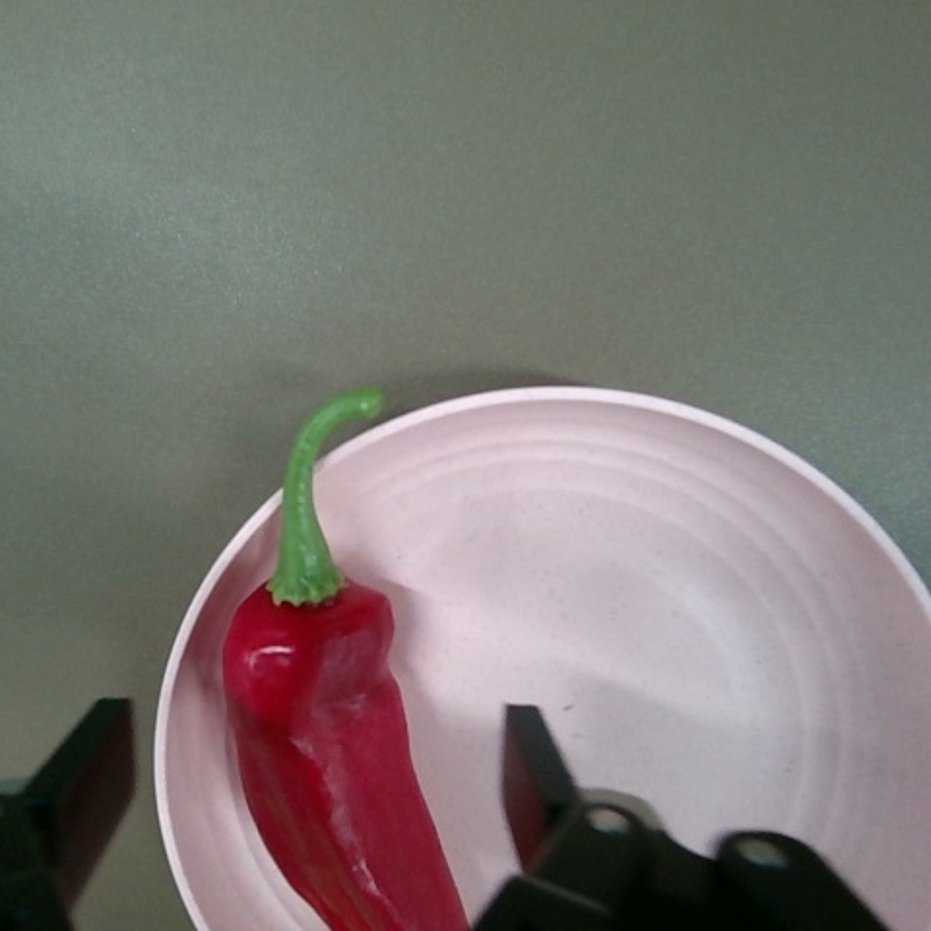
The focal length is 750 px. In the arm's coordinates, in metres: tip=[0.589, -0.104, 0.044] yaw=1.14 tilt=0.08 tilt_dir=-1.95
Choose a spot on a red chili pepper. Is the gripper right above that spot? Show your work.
Red chili pepper: pixel (321, 747)
Spot straight below the gripper: (322, 743)
Offset right in the picture ~ 0.000 m
Offset up in the picture ~ -0.001 m
Picture right, in the arm's axes = (cos(yaw), sin(yaw)) = (cos(1.14), sin(1.14)) = (0.418, 0.909)
Picture up, in the arm's axes = (-sin(yaw), cos(yaw)) = (-0.909, 0.418)
Move = offset right * picture right + offset up * picture up = 0.000 * (0.418, 0.909) + (-0.001) * (-0.909, 0.418) = (0.001, 0.000) m
Target = tip + move = (0.589, -0.104) + (0.001, 0.000) = (0.590, -0.104) m
Length of the move = sqrt(0.001**2 + 0.000**2) = 0.001 m
Lined up (within 0.02 m)? 0.001 < 0.02, so yes
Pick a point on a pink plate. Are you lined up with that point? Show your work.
Pink plate: pixel (708, 641)
Spot straight below the gripper: (322, 743)
Offset right in the picture ~ 0.099 m
Offset up in the picture ~ 0.012 m
Picture right, in the arm's axes = (cos(yaw), sin(yaw)) = (cos(1.14), sin(1.14)) = (0.418, 0.909)
Picture up, in the arm's axes = (-sin(yaw), cos(yaw)) = (-0.909, 0.418)
Move = offset right * picture right + offset up * picture up = 0.099 * (0.418, 0.909) + 0.012 * (-0.909, 0.418) = (0.030, 0.095) m
Target = tip + move = (0.589, -0.104) + (0.030, 0.095) = (0.619, -0.009) m
Length of the move = sqrt(0.030**2 + 0.095**2) = 0.100 m
Lined up (within 0.02 m)? 0.100 >= 0.02, so no
